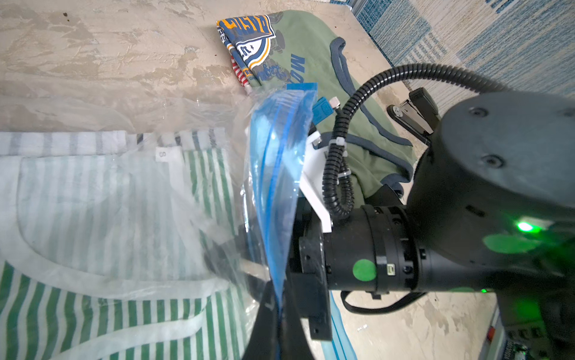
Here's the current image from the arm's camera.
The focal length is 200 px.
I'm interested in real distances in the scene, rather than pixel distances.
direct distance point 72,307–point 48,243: 5 centimetres
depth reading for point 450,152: 8 centimetres
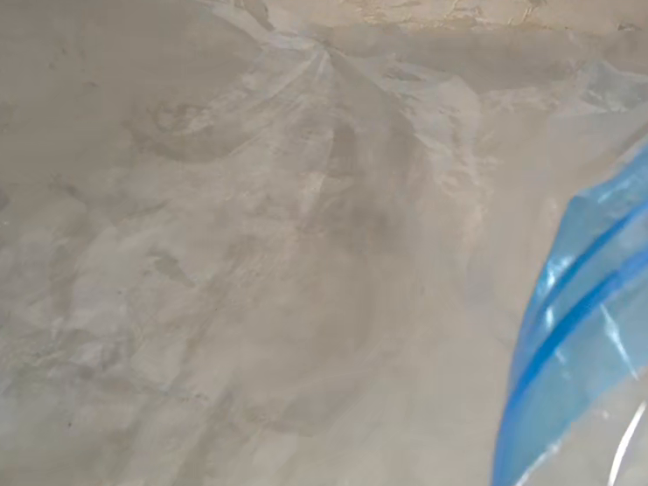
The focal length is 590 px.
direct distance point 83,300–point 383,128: 15 centimetres
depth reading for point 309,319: 27 centimetres
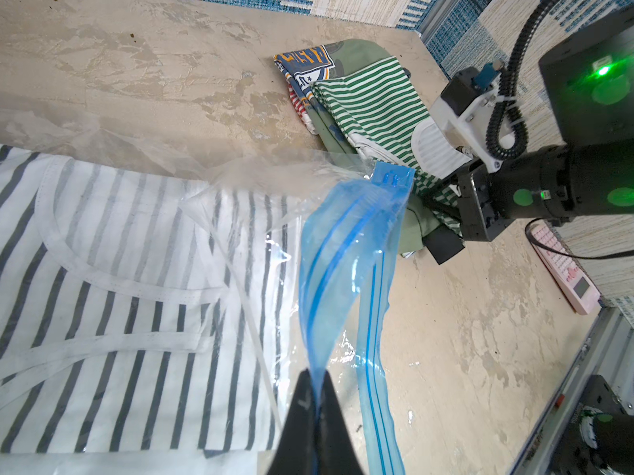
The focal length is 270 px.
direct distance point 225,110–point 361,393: 34 centimetres
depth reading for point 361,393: 27 centimetres
